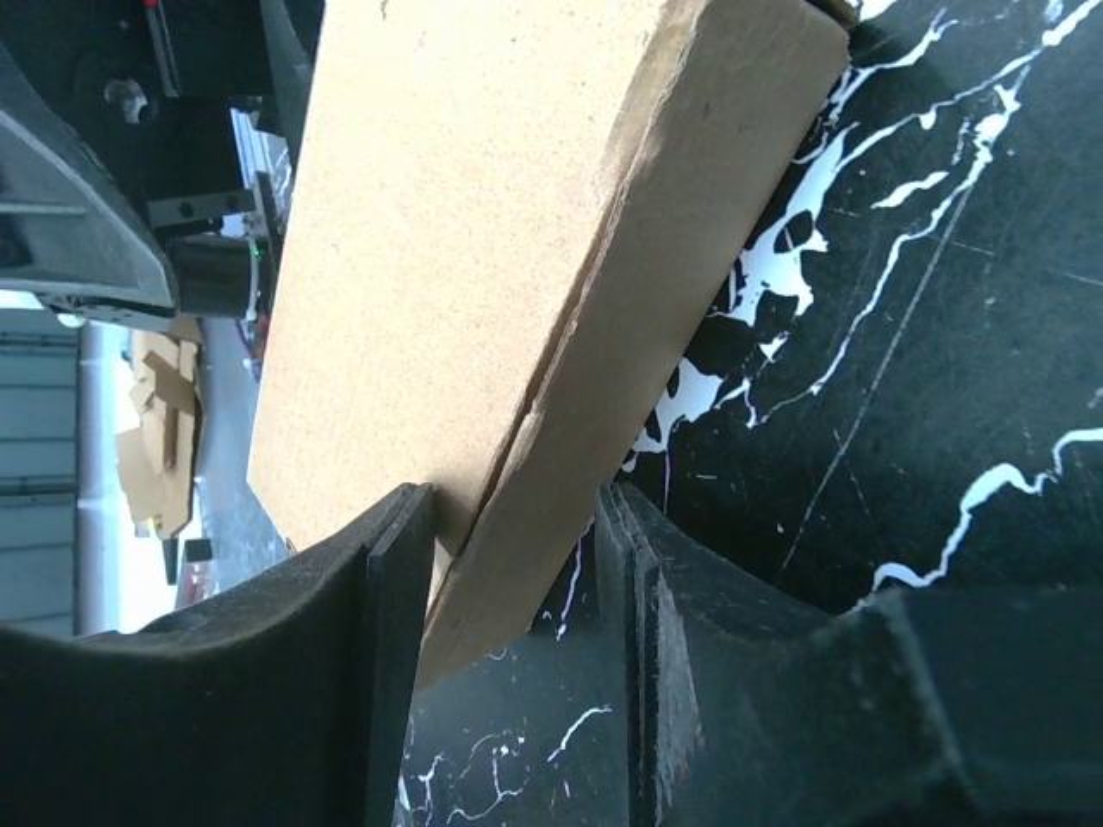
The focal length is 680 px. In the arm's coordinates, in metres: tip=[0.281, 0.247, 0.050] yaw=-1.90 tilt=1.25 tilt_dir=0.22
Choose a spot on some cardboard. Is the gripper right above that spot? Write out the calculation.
Cardboard: pixel (538, 190)
Where the gripper would land: (516, 496)
Offset right in the picture ≈ 0.033 m
Offset up in the picture ≈ 0.054 m
Picture right, in the arm's axes = (cos(yaw), sin(yaw)) = (cos(-1.90), sin(-1.90)) = (-0.323, -0.946)
Picture up, in the arm's axes = (-sin(yaw), cos(yaw)) = (0.946, -0.323)
Move = offset right × picture right + offset up × picture up = 0.033 × (-0.323, -0.946) + 0.054 × (0.946, -0.323) = (0.040, -0.049) m
New position = tip + move = (0.281, 0.247) + (0.040, -0.049) = (0.321, 0.198) m
Distance to move = √(0.040² + (-0.049)²) = 0.063 m
Lined up (within 0.02 m)? 0.063 ≥ 0.02, so no
